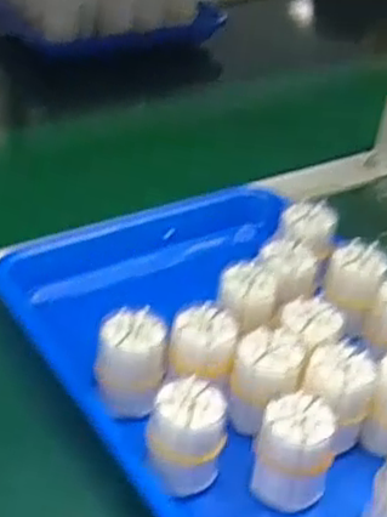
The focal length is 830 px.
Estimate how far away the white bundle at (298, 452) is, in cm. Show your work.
Edge pixels: (311, 394), (276, 510)
Actual size ≈ 6.5 cm
Apparent size = √((311 − 276)² + (510 − 394)²) = 121 px
Distance = focal length × actual size ÷ apparent size = 830 × 6.5 ÷ 121 = 44.6 cm
